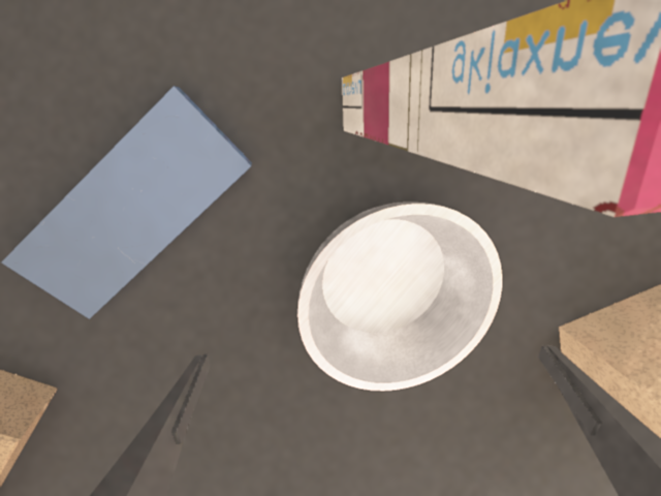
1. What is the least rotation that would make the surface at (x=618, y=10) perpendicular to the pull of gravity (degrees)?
About 90°
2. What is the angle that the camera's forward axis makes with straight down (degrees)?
About 24°
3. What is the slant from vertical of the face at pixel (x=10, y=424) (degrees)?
About 0°
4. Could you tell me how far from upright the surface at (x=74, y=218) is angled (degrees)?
About 90°
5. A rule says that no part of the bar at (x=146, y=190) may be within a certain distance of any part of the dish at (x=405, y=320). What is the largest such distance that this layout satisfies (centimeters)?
About 3.6 centimeters
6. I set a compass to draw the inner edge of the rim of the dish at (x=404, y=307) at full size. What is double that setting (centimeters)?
About 7.1 centimeters
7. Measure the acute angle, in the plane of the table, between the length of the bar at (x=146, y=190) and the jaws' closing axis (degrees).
About 38°
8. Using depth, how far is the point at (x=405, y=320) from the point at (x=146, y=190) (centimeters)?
About 11.7 centimeters
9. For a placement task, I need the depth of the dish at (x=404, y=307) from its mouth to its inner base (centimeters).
About 2.2 centimeters
